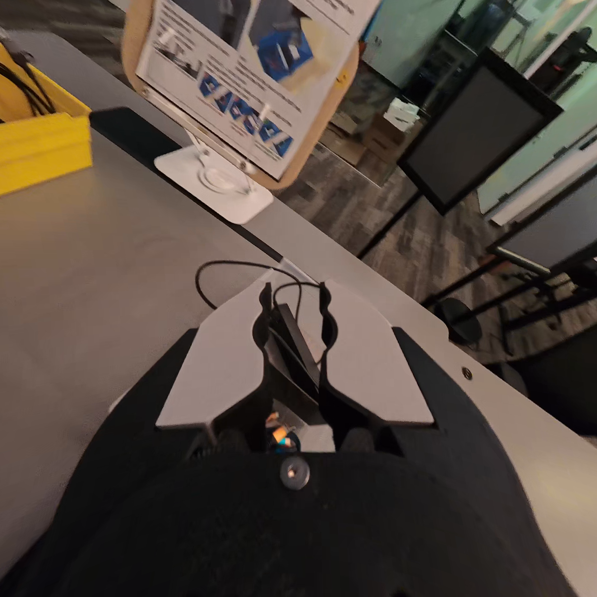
How far from the camera would you say the spot at (53, 166) is in cm?
Approximately 39.7 centimeters.
How far from the camera would you say the yellow bin near (39, 139) is in cm?
Approximately 35.4 centimeters.
How far from the camera would you say the hub near (293, 329) is in cm?
Approximately 39.4 centimeters.
How far from the camera would you say the white stand near (242, 202) is in cm?
Approximately 56.6 centimeters.
